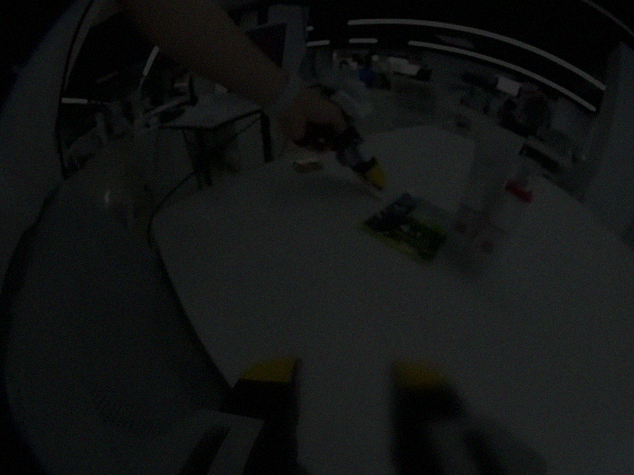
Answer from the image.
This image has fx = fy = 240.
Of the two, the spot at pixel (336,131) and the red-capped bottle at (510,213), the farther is the spot at pixel (336,131).
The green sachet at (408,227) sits 33.5 cm from the camera.
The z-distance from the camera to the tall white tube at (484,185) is 22.9 cm.
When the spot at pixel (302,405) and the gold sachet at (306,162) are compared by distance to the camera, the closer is the spot at pixel (302,405).
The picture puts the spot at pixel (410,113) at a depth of 169.5 cm.
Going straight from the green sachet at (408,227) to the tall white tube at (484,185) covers 13.3 cm.
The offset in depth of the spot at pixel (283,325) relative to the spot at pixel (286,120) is -8.1 cm.
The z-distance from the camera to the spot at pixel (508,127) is 157.1 cm.
